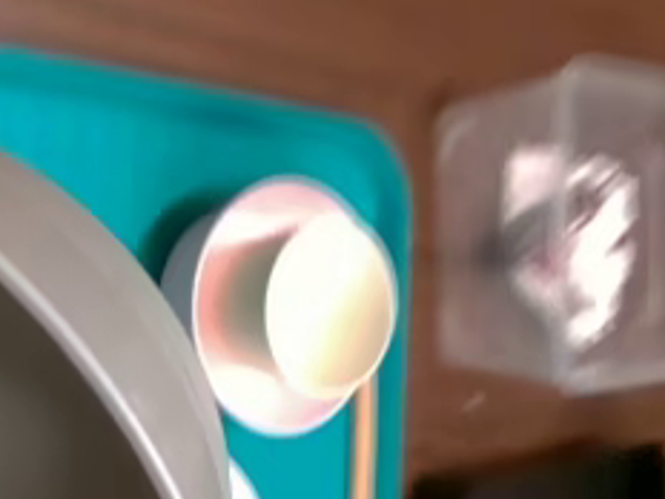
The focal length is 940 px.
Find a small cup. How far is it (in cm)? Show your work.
Location: (276, 279)
Opposite edges: (225, 207), (348, 397)
Size in the image = √((348 - 225)² + (397 - 207)²) = 226 px
Real size ≈ 10.0 cm
Distance from the camera = focal length × real size / size in the image = 940 × 10.0 / 226 = 41.6 cm
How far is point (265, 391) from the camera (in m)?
0.430
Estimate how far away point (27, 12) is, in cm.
41.1
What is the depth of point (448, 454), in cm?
60.4
